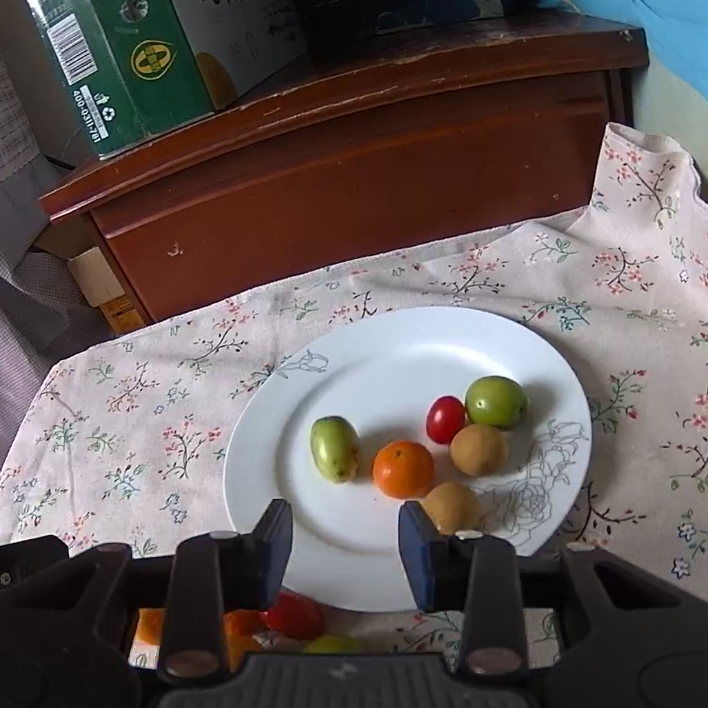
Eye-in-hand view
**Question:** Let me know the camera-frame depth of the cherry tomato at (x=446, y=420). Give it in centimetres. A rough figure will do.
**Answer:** 27

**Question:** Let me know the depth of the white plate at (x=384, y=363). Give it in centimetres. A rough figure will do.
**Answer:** 33

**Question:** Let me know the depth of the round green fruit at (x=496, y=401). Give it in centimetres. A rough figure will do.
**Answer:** 25

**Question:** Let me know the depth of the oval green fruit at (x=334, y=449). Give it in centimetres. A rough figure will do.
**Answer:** 27

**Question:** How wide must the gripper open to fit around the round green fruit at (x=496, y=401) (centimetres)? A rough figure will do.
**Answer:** 3

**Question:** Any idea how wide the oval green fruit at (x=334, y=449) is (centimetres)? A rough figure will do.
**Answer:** 3

